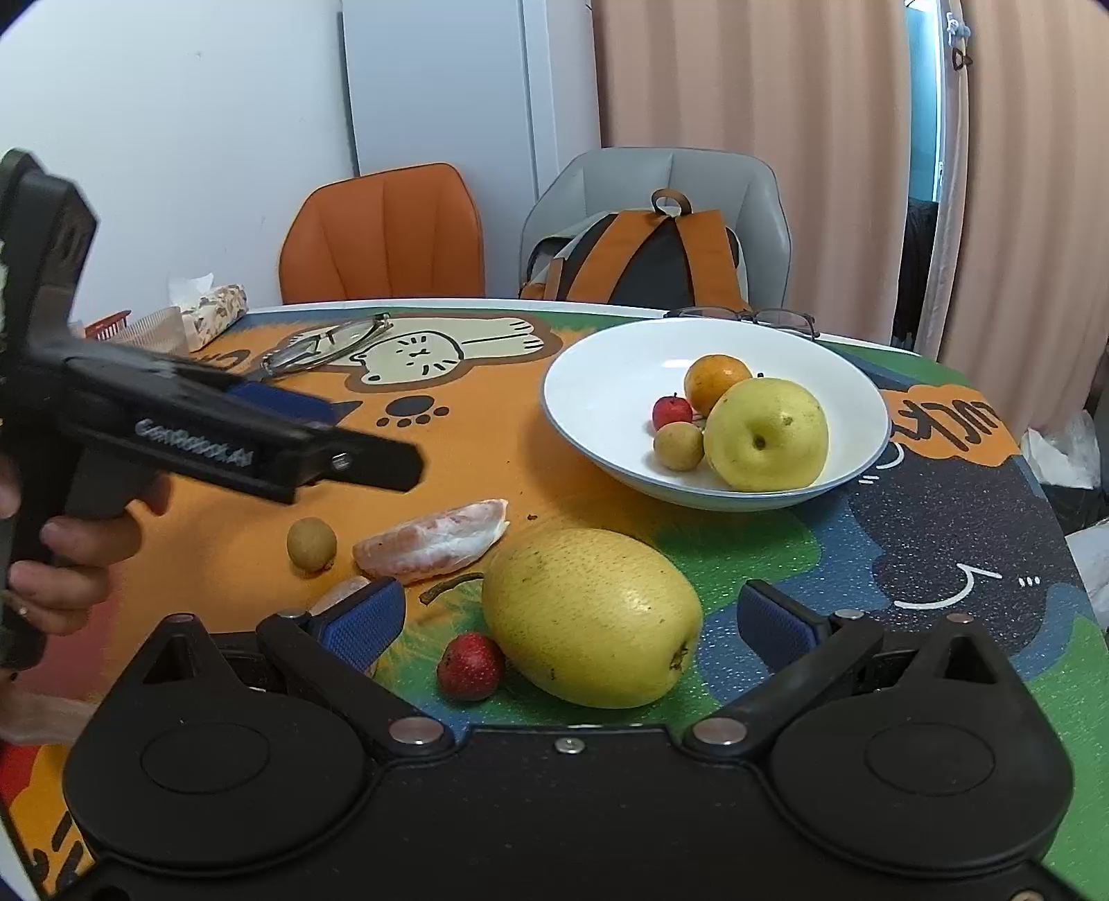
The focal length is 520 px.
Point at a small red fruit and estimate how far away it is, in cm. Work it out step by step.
Position in the image: (671, 412)
Edges: (651, 416), (692, 407)
Size in the image = √((692 − 651)² + (416 − 407)²) = 42 px
Physical size ≈ 2.4 cm
Distance = focal length × physical size ÷ size in the image = 520 × 2.4 ÷ 42 = 29.7 cm
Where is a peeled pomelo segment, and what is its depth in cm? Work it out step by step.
Position in the image: (432, 539)
Edges: (426, 516), (442, 575)
Size in the image = √((442 − 426)² + (575 − 516)²) = 61 px
Physical size ≈ 2.7 cm
Distance = focal length × physical size ÷ size in the image = 520 × 2.7 ÷ 61 = 23.0 cm
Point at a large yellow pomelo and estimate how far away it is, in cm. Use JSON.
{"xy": [591, 617], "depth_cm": 14.5}
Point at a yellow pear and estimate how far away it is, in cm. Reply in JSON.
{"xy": [766, 436], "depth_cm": 21.0}
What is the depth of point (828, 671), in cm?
6.7
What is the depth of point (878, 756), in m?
0.043
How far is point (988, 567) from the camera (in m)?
0.199
